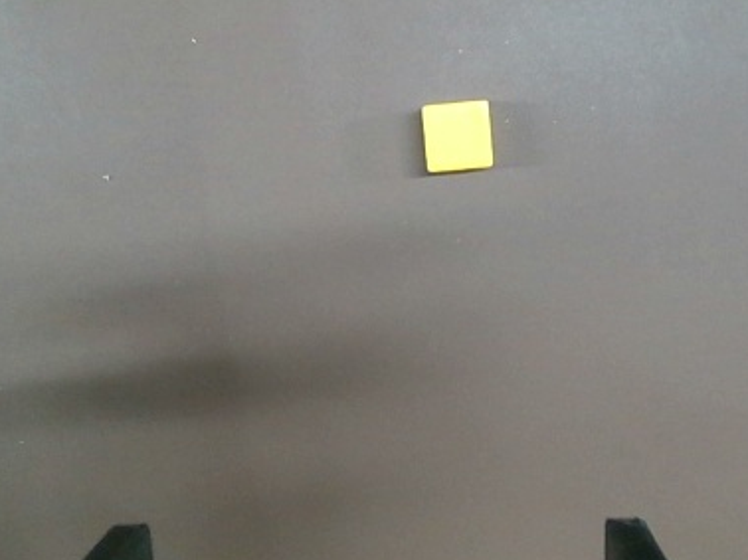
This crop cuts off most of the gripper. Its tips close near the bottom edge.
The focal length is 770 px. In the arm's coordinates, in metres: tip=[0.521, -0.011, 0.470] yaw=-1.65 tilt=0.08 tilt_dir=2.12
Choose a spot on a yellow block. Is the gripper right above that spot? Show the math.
Yellow block: at (458, 127)
Going straight down, the gripper lands at: (451, 231)
Gap right in the picture ≈ 0.007 m
Gap up in the picture ≈ 0.085 m
Picture right, in the arm's axes = (cos(yaw), sin(yaw)) = (cos(-1.65), sin(-1.65)) = (-0.079, -0.997)
Picture up, in the arm's axes = (-sin(yaw), cos(yaw)) = (0.997, -0.079)
Move = gap right * picture right + gap up * picture up = 0.007 * (-0.079, -0.997) + 0.085 * (0.997, -0.079) = (0.084, -0.014) m
New position = tip + move = (0.521, -0.011) + (0.084, -0.014) = (0.605, -0.025) m
Distance to move = sqrt(0.084^2 + (-0.014)^2) = 0.085 m
Lined up (within 0.02 m)? 0.085 >= 0.02, so no
